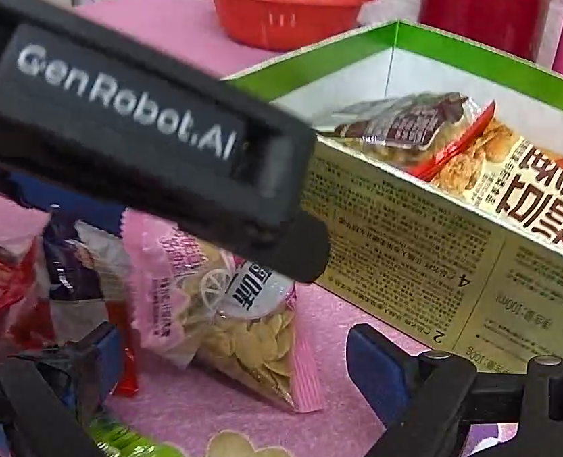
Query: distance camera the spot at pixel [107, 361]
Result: About 0.114 metres.
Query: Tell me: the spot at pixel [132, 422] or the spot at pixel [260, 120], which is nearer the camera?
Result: The spot at pixel [260, 120], by the look of it.
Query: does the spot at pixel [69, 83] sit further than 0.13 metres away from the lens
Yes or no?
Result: no
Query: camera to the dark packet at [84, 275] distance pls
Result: Roughly 0.161 metres from the viewpoint.
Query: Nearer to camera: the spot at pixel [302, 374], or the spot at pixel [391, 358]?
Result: The closer one is the spot at pixel [391, 358].
